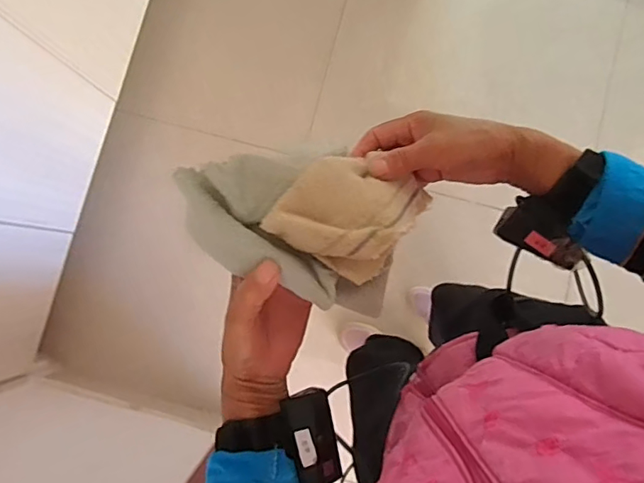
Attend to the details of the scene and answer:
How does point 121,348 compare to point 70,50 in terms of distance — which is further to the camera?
point 121,348

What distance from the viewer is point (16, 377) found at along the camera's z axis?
1.204 meters

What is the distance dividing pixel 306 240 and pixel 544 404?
18.5 cm

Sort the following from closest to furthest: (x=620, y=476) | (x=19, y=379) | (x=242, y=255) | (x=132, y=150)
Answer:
1. (x=620, y=476)
2. (x=242, y=255)
3. (x=19, y=379)
4. (x=132, y=150)

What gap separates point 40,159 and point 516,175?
1.008 metres

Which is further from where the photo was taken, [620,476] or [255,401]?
[255,401]

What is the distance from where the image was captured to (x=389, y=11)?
1.488 metres

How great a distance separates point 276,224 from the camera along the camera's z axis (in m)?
0.365

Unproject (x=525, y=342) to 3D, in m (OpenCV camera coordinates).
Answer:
(0.131, 0.065, 0.323)

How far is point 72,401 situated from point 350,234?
1042 millimetres

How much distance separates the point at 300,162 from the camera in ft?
1.276

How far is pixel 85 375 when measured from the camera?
135.9cm

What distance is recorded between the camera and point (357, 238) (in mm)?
363

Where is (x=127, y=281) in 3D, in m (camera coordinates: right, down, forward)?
(-0.524, 0.104, 1.422)

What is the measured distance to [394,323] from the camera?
135.7cm

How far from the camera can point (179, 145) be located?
140.6 centimetres

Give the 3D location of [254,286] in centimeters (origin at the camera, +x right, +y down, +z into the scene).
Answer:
(-4.6, 3.0, 36.0)

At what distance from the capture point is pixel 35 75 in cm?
99.6

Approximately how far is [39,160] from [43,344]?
0.470 metres

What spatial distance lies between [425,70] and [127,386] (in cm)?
126.6

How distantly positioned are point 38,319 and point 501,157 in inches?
46.89

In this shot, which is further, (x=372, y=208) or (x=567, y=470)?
(x=372, y=208)

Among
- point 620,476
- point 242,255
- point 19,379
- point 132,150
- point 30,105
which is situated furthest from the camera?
point 132,150
